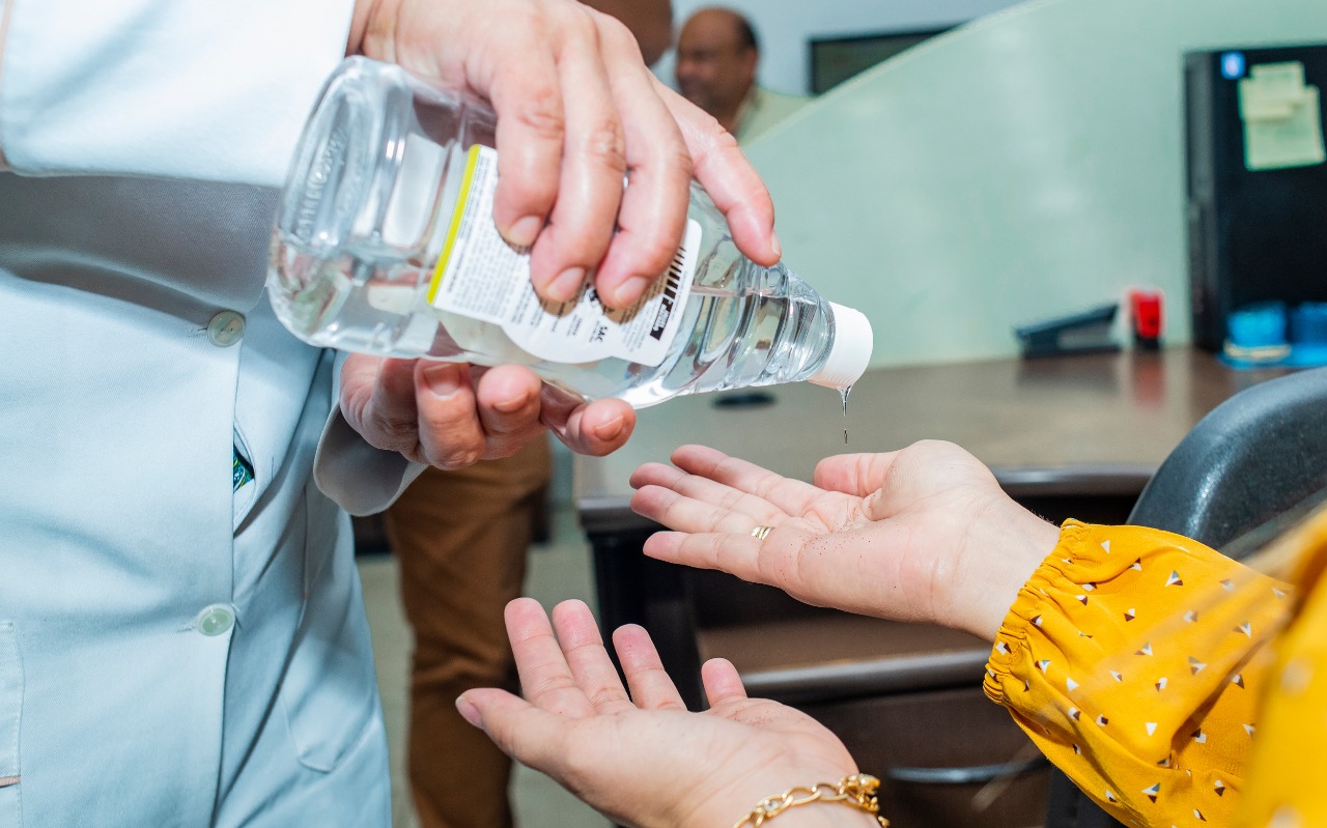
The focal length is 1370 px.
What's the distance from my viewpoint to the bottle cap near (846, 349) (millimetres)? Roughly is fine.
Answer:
568 millimetres
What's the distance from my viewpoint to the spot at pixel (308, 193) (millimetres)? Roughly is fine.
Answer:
485 millimetres
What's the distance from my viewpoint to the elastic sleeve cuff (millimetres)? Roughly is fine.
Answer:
566 millimetres
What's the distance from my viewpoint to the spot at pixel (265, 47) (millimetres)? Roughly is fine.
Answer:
467 millimetres
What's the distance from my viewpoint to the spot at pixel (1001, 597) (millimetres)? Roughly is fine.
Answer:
587 millimetres
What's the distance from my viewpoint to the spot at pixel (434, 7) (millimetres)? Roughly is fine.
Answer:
476 millimetres
